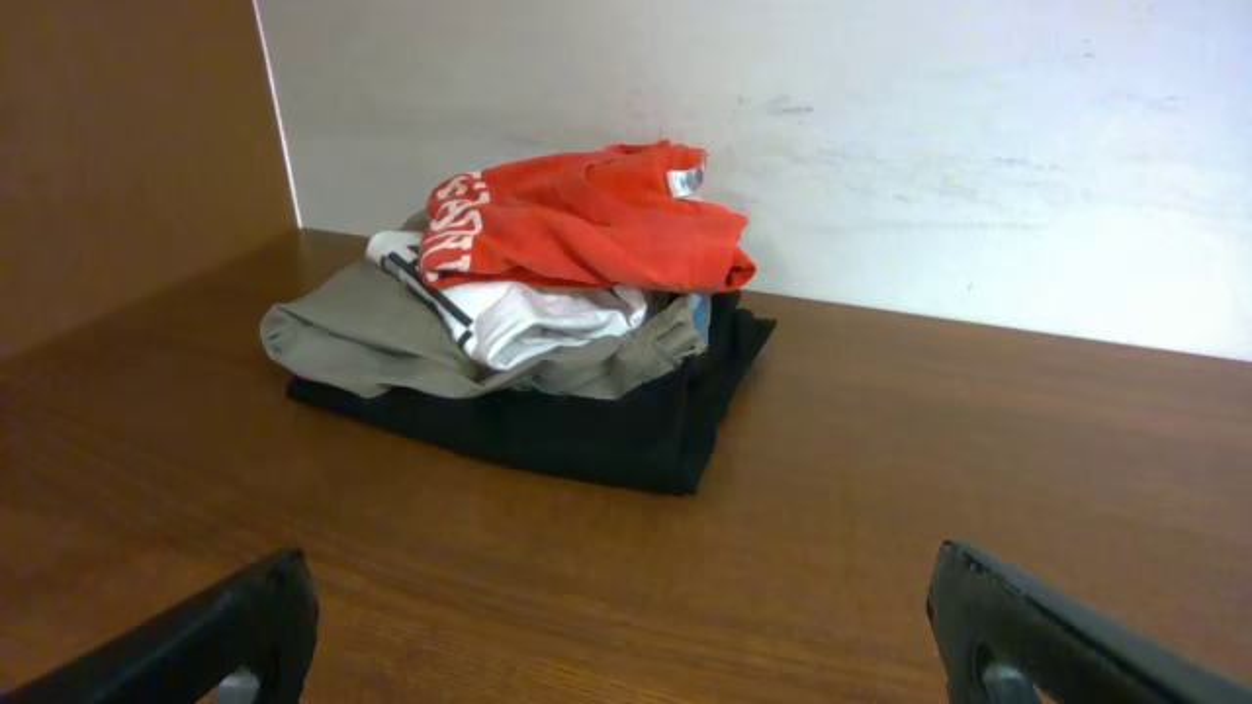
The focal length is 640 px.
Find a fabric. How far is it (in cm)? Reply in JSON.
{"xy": [562, 221], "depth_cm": 40.8}
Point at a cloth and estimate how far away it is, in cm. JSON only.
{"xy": [636, 440], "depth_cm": 35.2}
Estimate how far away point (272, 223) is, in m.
0.710
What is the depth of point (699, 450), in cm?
36.1
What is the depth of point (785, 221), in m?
0.593
